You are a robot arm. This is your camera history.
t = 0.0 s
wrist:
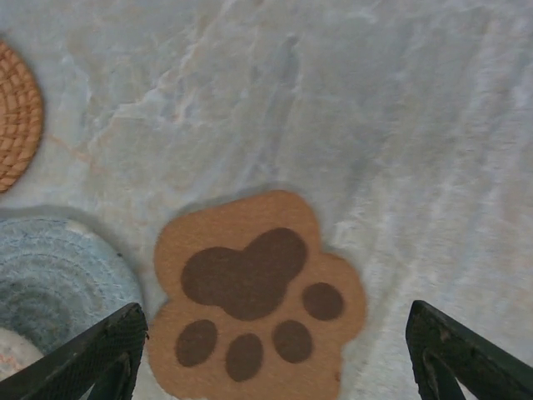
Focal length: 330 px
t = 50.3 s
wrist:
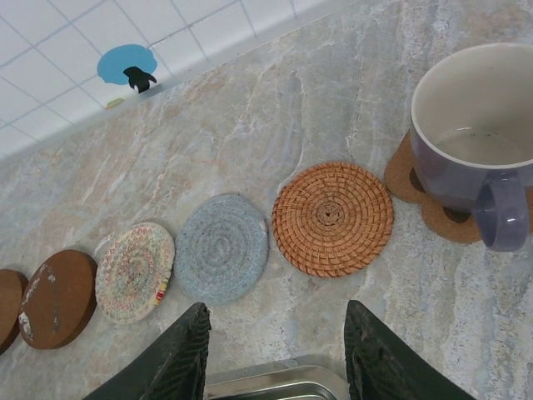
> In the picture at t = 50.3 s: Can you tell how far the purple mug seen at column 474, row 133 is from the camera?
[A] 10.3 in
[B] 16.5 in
[A] 10.3 in
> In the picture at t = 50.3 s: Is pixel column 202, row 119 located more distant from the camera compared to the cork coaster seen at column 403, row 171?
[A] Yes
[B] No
[A] Yes
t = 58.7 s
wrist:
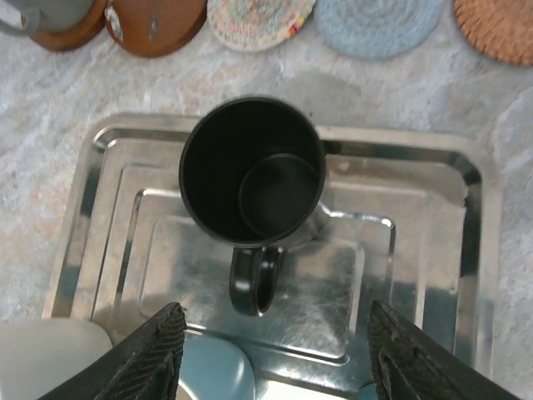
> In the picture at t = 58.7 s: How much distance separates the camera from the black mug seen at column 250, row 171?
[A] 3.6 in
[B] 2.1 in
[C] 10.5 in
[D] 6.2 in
[C] 10.5 in
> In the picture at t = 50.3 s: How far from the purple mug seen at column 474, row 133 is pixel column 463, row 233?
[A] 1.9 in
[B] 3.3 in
[B] 3.3 in
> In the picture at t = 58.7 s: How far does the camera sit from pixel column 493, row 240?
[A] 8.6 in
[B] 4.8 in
[A] 8.6 in
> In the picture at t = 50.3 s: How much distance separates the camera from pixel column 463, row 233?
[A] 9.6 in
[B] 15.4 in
[A] 9.6 in
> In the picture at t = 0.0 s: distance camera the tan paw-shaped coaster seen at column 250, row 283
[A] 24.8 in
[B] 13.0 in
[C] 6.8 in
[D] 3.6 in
[C] 6.8 in
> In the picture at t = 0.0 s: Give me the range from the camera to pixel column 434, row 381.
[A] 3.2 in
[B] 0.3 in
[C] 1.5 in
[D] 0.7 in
[A] 3.2 in
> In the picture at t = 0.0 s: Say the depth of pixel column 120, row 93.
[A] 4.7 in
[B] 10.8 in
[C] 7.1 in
[C] 7.1 in
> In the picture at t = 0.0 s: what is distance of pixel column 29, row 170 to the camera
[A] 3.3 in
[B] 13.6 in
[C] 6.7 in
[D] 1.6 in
[C] 6.7 in
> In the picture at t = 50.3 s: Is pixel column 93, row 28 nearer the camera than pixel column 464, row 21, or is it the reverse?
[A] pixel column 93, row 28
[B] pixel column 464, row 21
[B] pixel column 464, row 21
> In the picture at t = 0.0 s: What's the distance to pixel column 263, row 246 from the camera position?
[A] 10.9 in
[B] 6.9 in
[B] 6.9 in
